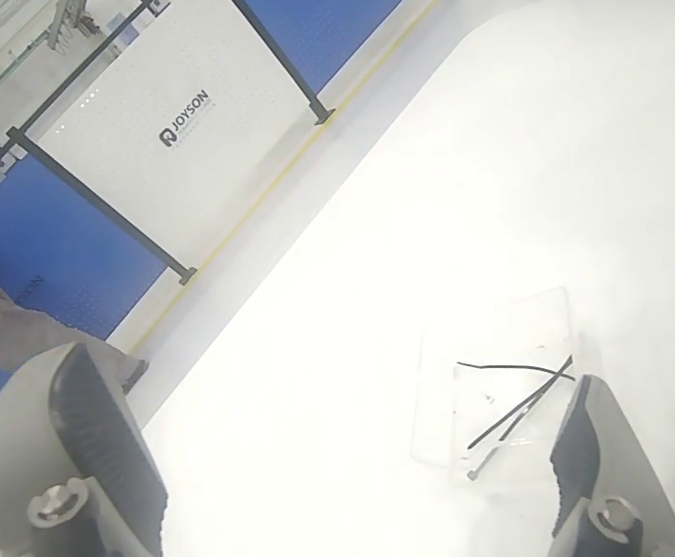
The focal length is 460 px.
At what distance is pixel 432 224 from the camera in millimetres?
456

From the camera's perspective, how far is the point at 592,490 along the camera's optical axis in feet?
0.270

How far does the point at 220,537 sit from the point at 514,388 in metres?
0.265

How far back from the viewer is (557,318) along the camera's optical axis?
0.970 ft

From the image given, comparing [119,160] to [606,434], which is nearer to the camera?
[606,434]

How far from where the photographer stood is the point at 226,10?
3037 mm

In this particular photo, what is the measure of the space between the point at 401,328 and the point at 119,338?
9.661 feet

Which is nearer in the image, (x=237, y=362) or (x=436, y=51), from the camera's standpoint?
(x=237, y=362)

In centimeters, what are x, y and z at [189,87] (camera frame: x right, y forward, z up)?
(-89.6, 300.1, 114.4)

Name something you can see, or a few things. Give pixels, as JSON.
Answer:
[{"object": "clear bag", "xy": [524, 310]}]

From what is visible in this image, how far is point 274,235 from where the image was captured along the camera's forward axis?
102.27 inches

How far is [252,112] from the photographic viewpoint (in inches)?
126.98

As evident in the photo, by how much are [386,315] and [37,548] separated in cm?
35.8

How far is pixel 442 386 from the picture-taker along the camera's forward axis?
0.319 metres

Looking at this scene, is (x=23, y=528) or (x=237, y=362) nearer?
(x=23, y=528)

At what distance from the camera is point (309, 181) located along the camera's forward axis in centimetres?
279.8

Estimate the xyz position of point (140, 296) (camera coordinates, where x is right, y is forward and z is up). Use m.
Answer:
(-1.257, 2.975, -0.113)

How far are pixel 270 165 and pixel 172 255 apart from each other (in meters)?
0.903
